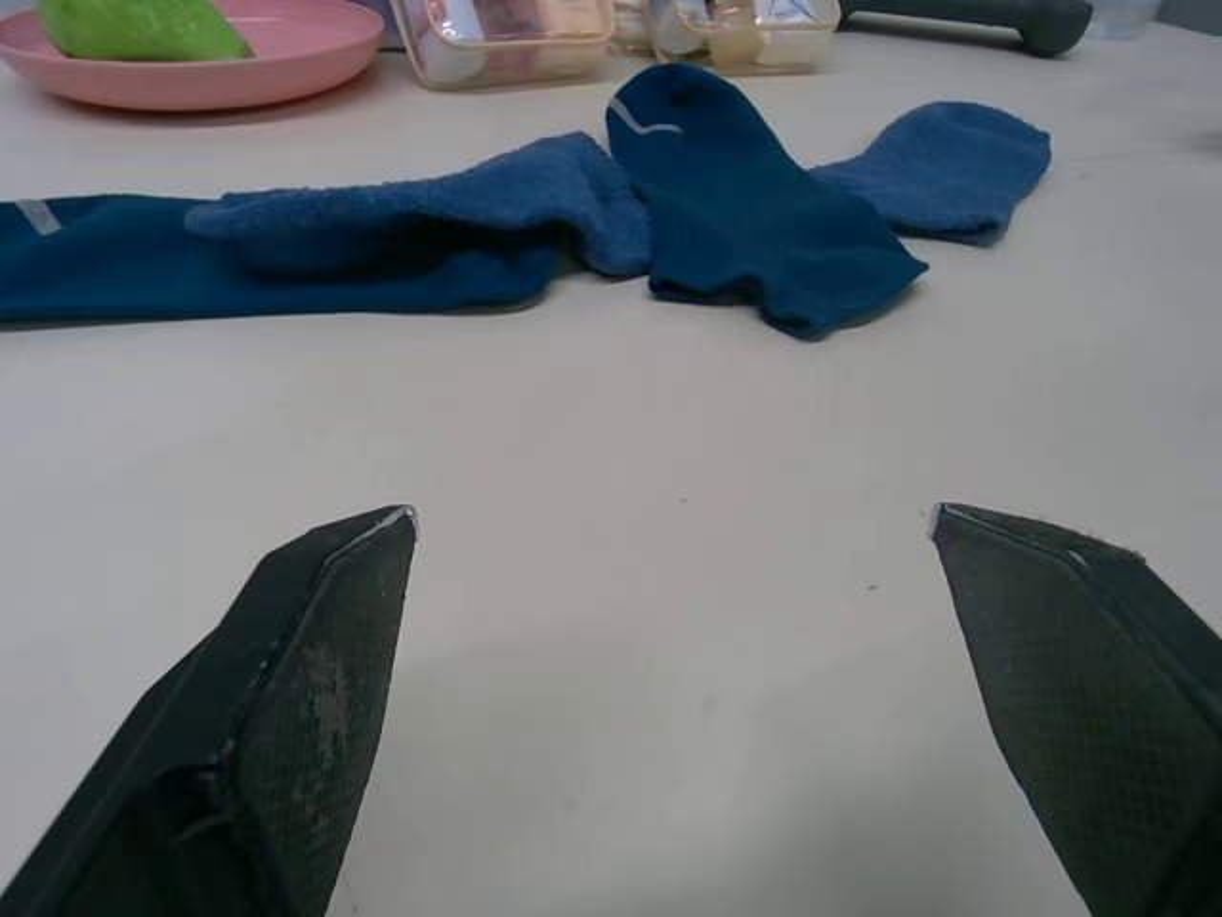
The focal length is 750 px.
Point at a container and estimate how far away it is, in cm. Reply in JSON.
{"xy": [778, 37], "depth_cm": 46.7}
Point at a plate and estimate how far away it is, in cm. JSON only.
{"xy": [287, 67], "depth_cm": 36.0}
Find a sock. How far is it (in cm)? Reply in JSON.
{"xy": [745, 228], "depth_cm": 28.1}
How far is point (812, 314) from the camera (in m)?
0.235
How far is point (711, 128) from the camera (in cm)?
35.4
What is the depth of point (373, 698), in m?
0.083
